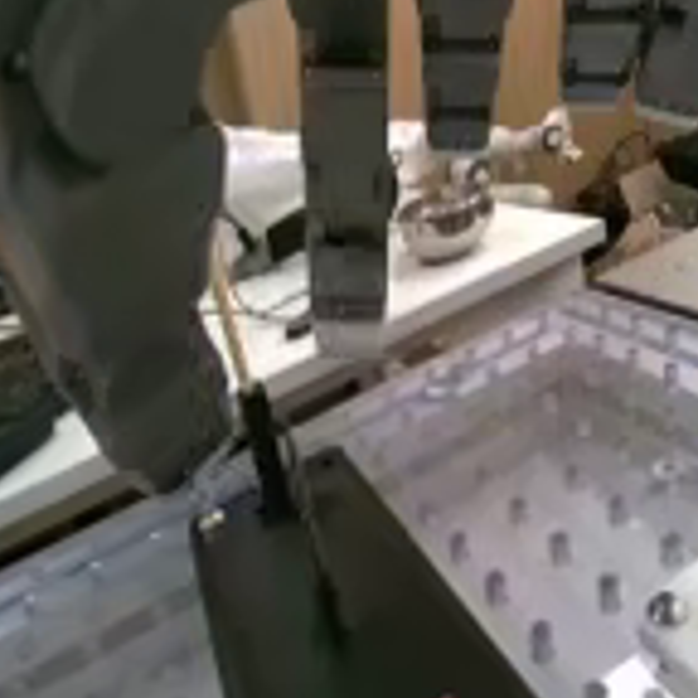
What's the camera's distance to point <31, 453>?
64.4 centimeters
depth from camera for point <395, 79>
261.9 centimeters
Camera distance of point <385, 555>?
22.7 centimeters
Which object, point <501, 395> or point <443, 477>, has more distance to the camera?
point <501, 395>
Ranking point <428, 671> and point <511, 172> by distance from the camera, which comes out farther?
point <511, 172>
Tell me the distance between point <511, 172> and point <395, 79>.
66.0 centimeters
